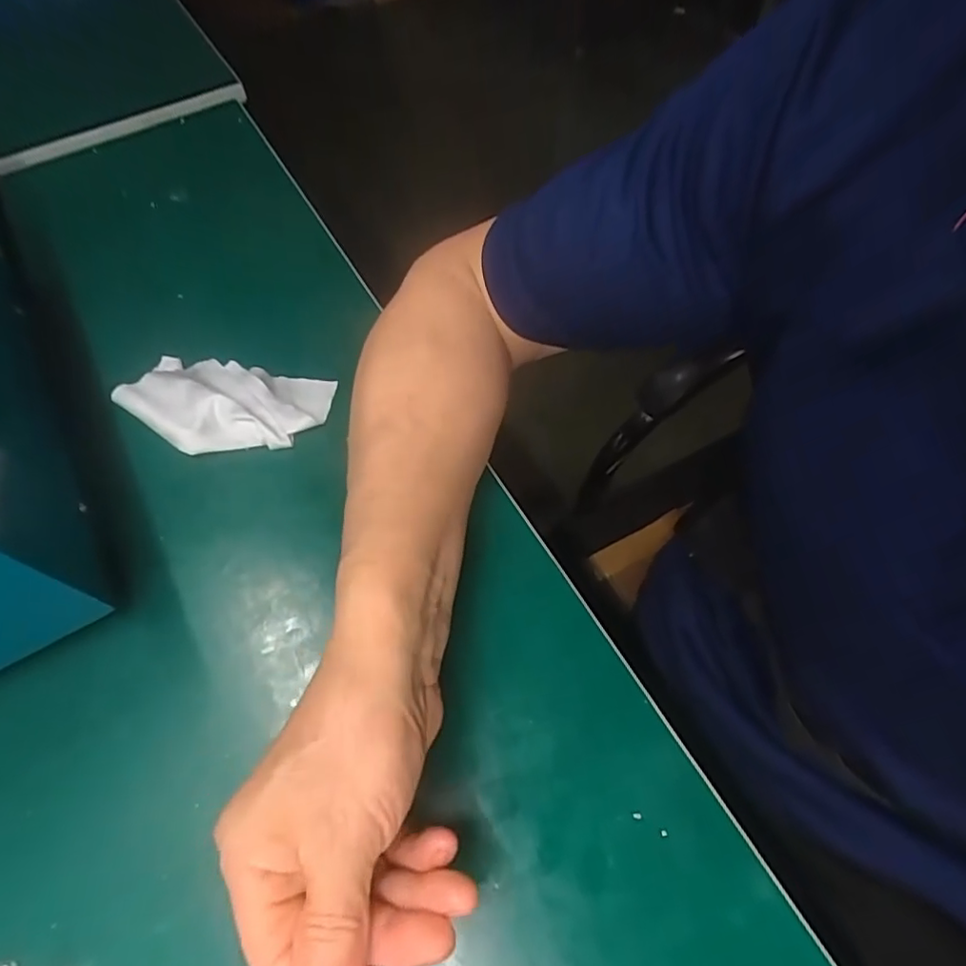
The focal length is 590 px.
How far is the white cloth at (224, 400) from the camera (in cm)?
38.2
